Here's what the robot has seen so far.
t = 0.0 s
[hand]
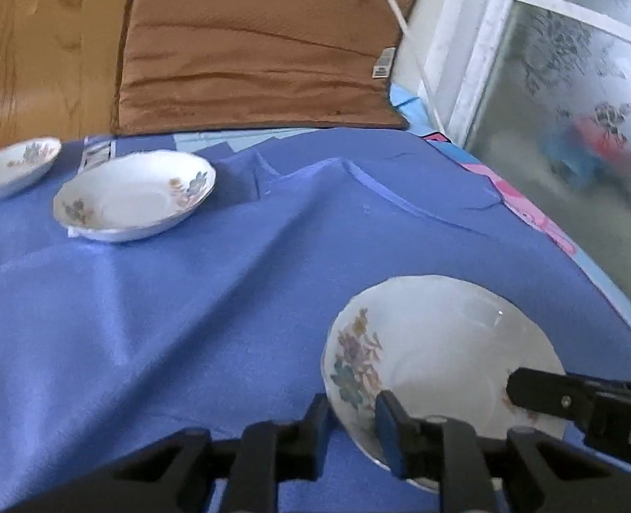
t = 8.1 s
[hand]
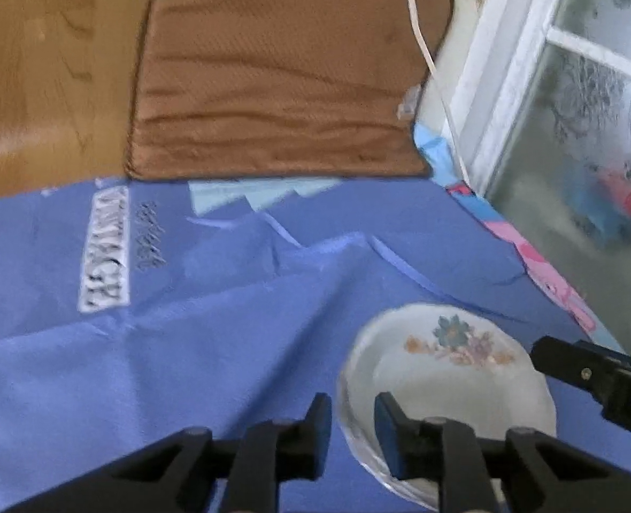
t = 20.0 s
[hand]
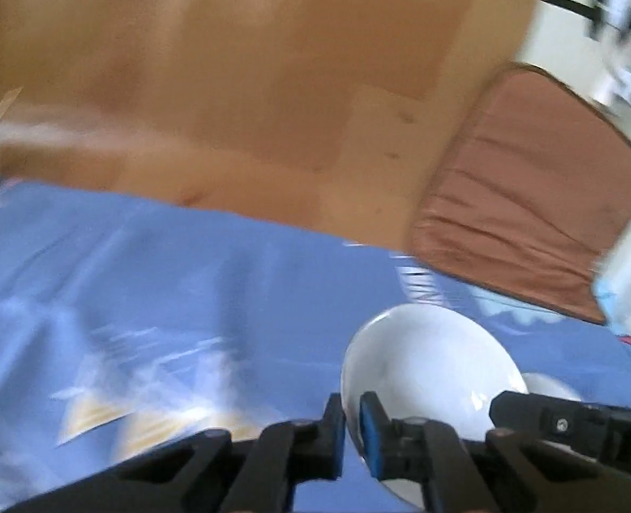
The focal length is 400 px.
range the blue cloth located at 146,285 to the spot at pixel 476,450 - 28.3 cm
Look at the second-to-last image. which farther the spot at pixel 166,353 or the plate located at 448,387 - the spot at pixel 166,353
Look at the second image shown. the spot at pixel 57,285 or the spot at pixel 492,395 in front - the spot at pixel 492,395
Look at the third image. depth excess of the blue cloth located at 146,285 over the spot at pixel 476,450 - 22.0 cm
